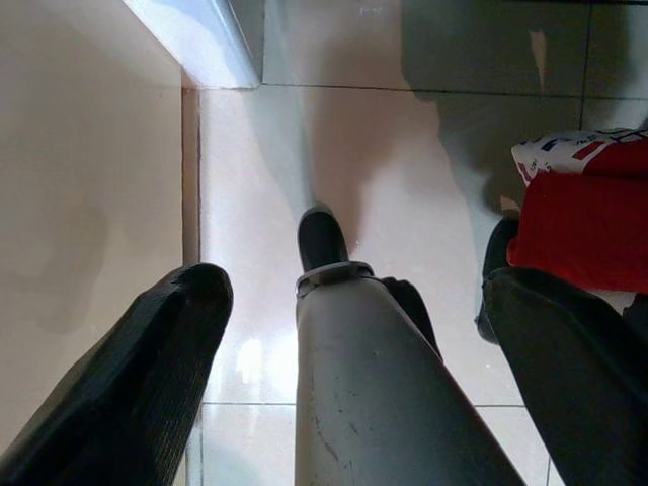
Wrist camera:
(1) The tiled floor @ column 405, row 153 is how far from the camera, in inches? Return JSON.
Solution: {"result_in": 23.6}
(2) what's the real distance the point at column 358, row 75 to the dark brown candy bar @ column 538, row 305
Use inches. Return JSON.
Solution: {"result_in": null}
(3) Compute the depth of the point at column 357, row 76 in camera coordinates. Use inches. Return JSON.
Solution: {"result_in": 22.9}
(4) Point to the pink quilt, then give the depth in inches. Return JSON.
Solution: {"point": null, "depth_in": null}
